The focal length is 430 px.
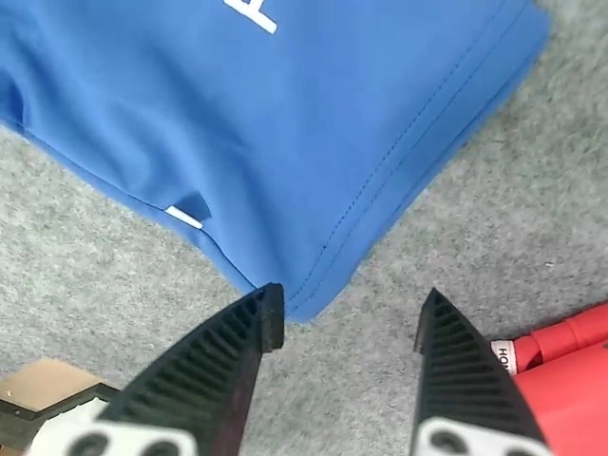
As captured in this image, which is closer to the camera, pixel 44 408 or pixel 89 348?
pixel 89 348

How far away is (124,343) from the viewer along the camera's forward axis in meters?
0.238

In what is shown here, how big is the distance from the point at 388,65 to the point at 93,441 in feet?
0.465

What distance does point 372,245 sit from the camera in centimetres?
18.7

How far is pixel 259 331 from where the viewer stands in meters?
0.118

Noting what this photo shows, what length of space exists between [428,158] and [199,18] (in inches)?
3.88

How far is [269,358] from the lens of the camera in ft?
0.778

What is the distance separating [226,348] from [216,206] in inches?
3.60

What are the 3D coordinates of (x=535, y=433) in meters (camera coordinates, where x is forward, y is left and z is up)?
(0.076, -0.039, -0.036)

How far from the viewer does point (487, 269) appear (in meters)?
0.202

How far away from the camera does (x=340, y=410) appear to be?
253 millimetres

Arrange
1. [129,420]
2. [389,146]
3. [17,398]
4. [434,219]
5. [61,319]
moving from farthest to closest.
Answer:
[17,398], [61,319], [434,219], [389,146], [129,420]

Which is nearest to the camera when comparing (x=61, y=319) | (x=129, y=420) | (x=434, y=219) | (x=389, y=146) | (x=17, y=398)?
(x=129, y=420)

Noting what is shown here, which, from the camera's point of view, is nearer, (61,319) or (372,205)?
(372,205)

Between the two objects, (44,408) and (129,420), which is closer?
(129,420)

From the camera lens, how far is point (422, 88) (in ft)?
0.506

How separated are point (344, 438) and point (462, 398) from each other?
7.93 inches

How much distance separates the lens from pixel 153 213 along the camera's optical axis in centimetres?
19.0

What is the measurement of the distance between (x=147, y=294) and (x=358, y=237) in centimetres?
11.6

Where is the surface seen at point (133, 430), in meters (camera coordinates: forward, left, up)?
(0.072, 0.030, -0.034)

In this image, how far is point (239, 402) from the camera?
9.6 centimetres

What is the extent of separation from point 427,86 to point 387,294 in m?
0.103

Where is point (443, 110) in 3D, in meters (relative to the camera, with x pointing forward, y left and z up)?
(0.155, -0.047, 0.043)
